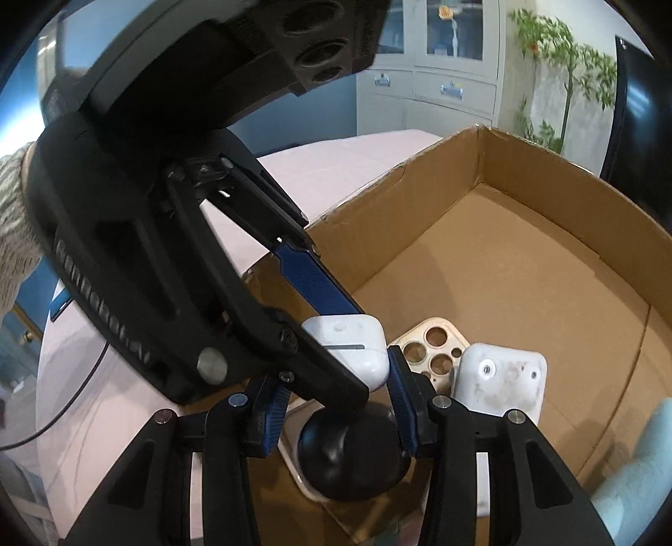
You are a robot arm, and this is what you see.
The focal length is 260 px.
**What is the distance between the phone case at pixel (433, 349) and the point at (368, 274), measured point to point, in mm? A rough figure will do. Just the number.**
80

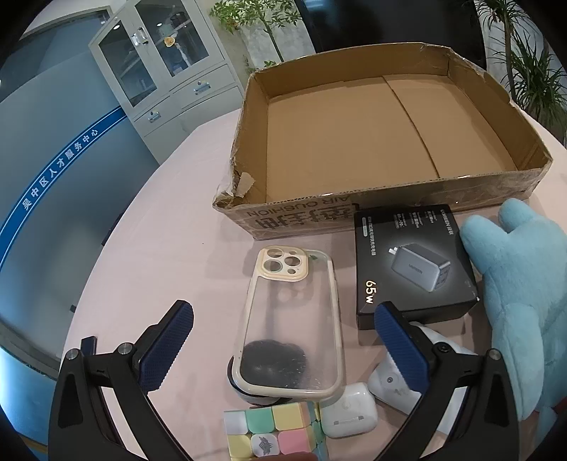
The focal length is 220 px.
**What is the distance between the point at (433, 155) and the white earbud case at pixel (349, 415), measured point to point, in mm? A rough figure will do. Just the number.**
301

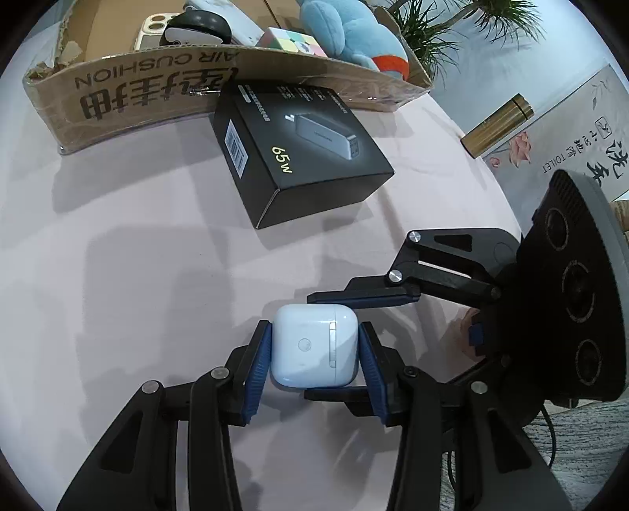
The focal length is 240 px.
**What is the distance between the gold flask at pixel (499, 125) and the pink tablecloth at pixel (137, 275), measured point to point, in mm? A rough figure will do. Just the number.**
668

